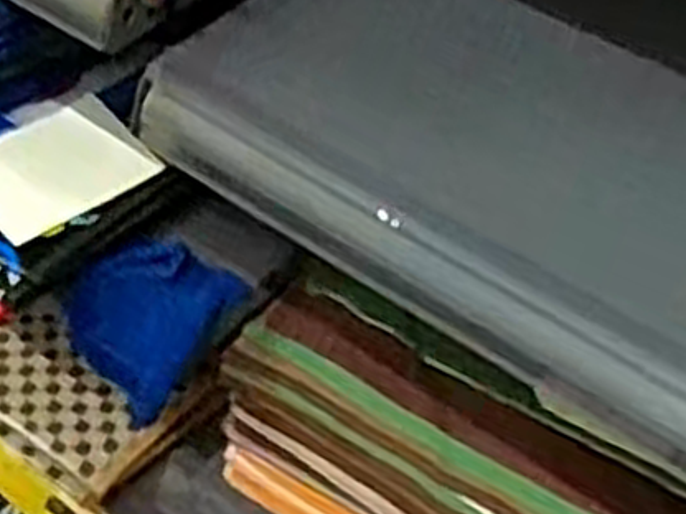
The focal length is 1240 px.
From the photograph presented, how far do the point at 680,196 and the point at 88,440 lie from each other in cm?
55.7

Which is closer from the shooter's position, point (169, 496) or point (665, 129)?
point (665, 129)

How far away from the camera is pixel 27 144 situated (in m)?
0.80

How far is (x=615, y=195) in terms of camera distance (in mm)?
634

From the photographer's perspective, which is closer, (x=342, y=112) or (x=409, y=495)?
(x=342, y=112)

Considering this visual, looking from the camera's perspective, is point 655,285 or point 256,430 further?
point 256,430

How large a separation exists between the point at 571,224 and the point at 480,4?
12.4cm

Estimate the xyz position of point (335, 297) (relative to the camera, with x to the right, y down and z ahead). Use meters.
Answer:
(-0.005, 0.026, 0.814)

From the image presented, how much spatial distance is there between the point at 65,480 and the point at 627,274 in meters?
0.53

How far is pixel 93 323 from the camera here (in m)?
0.77

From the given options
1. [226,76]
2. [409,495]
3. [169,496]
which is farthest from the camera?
[169,496]

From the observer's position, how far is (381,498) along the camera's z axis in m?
0.77

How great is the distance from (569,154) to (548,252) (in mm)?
53

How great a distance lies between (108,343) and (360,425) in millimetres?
163

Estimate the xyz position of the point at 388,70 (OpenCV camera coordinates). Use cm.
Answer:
(2.3, -9.7, 64.2)

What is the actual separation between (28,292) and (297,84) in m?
0.23

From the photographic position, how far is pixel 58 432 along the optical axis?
1009mm

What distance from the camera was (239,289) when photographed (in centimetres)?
79.2

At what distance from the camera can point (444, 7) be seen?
0.65 meters

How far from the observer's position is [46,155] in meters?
0.81

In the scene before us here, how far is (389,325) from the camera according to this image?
31.58 inches

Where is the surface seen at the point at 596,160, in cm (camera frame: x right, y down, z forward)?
(12.8, -4.9, 63.9)

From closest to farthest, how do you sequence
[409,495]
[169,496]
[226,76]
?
[226,76] < [409,495] < [169,496]
